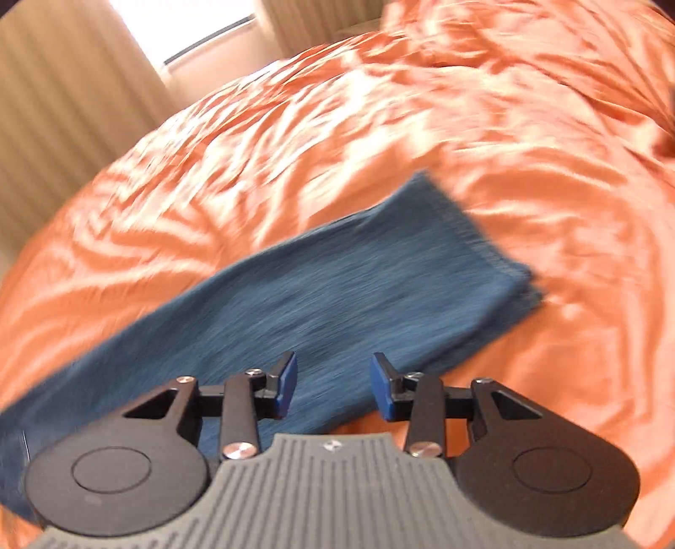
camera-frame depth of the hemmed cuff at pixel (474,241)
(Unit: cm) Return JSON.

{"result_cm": 27.0}

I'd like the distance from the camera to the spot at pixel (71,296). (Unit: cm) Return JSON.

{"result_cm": 42.8}

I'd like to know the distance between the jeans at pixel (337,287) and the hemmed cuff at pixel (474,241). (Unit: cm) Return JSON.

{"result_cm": 13.6}

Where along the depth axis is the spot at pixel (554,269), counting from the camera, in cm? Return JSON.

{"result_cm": 22.7}

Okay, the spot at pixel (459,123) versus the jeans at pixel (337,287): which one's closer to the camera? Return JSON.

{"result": "jeans at pixel (337,287)"}

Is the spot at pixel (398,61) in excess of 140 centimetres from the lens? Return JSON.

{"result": false}

